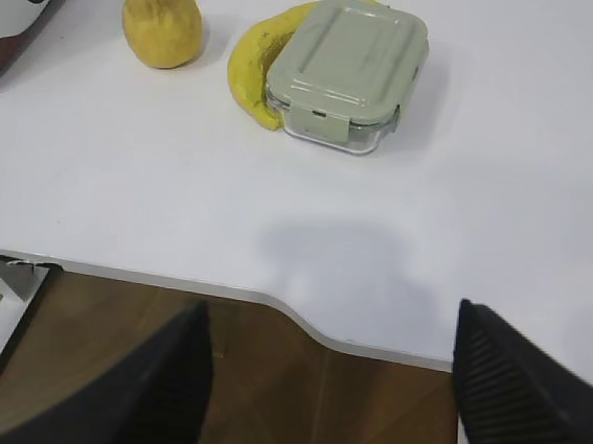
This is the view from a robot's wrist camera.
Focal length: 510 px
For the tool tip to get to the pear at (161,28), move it 13.2cm left, 4.9cm up and 35.8cm forward.
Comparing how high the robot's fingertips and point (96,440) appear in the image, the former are higher.
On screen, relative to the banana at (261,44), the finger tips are lower.
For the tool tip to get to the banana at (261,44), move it 5.2cm left, 3.7cm up and 36.3cm forward.
